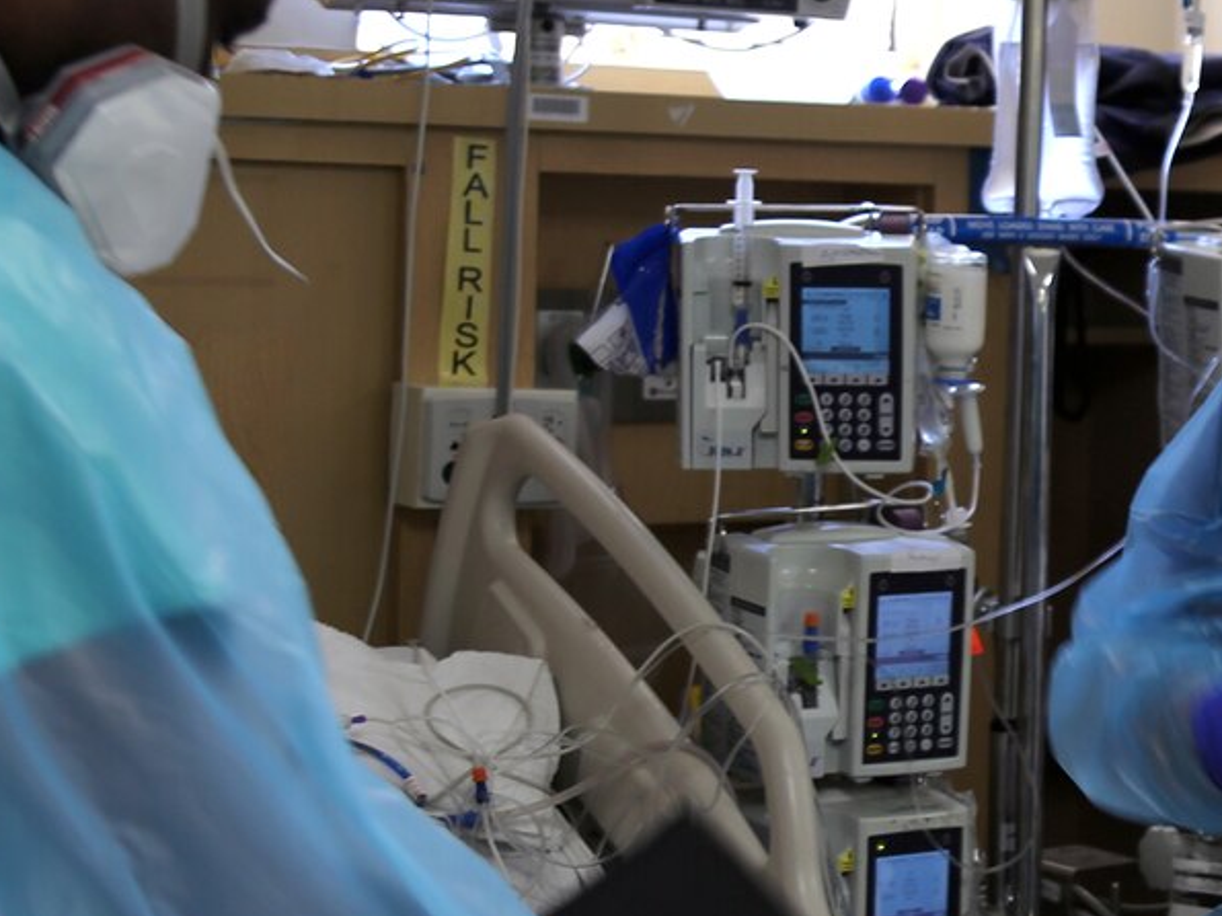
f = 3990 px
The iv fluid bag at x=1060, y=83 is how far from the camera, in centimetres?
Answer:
approximately 384 centimetres
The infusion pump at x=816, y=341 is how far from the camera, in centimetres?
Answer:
approximately 349 centimetres
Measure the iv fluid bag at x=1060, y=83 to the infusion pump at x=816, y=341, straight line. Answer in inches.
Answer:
approximately 20 inches
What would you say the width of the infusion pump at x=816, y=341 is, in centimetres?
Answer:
approximately 23 centimetres
